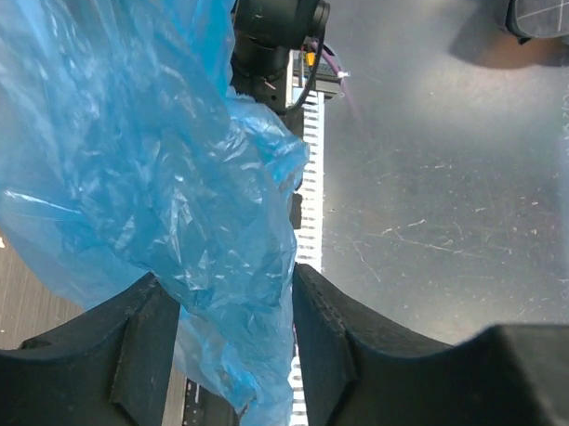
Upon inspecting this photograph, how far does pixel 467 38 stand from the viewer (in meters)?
0.572

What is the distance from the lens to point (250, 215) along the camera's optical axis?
13.1cm

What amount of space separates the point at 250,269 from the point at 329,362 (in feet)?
0.183

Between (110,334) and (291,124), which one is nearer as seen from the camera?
(110,334)

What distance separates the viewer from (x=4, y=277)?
351 millimetres

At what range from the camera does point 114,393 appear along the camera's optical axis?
0.226ft

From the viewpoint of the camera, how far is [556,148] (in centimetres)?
56.0

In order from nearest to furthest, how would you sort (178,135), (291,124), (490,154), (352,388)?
(352,388) < (178,135) < (291,124) < (490,154)

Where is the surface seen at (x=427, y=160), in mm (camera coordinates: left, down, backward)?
(-170, -64, -505)

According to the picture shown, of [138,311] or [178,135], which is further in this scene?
[178,135]

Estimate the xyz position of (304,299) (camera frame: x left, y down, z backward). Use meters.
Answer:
(-0.005, 0.025, -0.117)

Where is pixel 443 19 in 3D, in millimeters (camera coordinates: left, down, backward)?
(-213, -262, -571)

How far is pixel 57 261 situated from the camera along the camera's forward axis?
14.2 centimetres

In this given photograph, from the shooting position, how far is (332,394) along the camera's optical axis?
0.084 meters

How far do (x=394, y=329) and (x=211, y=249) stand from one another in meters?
0.065

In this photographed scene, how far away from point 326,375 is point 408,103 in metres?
0.485

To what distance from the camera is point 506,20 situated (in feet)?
1.796

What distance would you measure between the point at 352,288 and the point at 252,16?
0.285 m

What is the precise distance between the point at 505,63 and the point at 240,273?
0.584 metres

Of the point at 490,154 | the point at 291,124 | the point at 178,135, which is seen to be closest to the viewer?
the point at 178,135

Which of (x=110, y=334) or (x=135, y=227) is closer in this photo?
(x=110, y=334)

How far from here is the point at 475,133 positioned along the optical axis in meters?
0.533

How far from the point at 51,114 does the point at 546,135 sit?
611 mm
